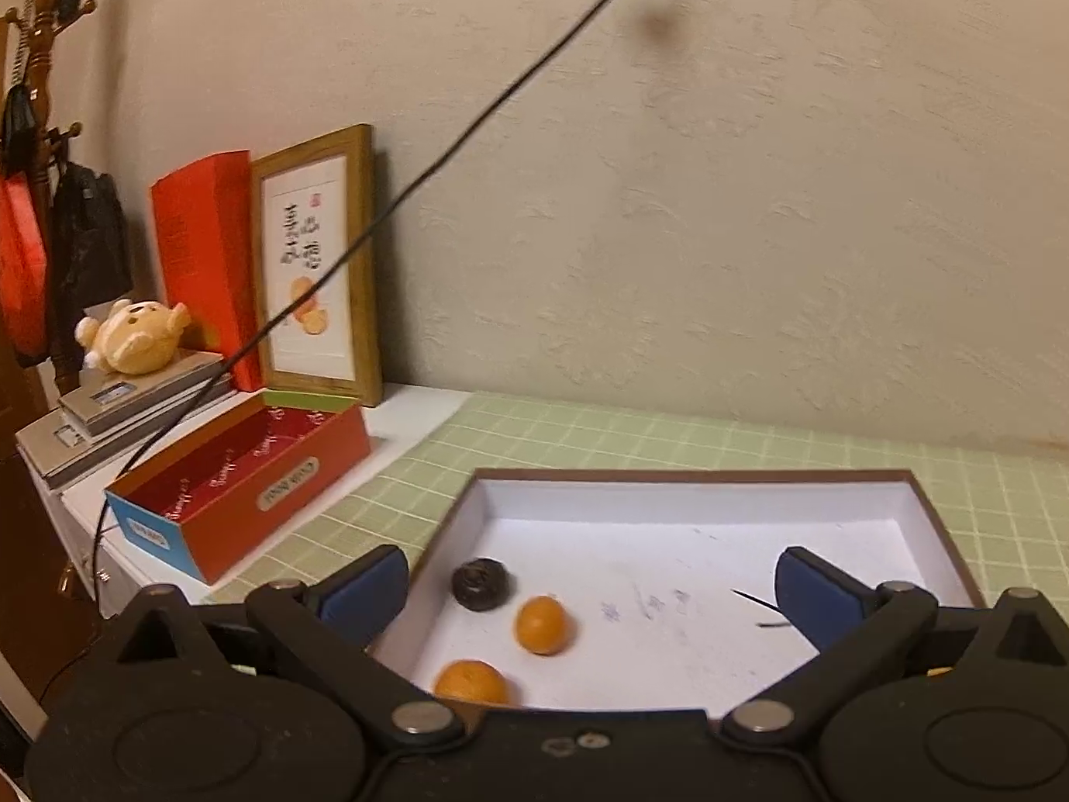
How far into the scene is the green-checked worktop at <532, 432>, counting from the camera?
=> 0.562 metres.
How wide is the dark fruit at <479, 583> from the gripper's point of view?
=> 0.039 metres.
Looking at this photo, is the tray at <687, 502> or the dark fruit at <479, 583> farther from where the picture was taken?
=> The tray.
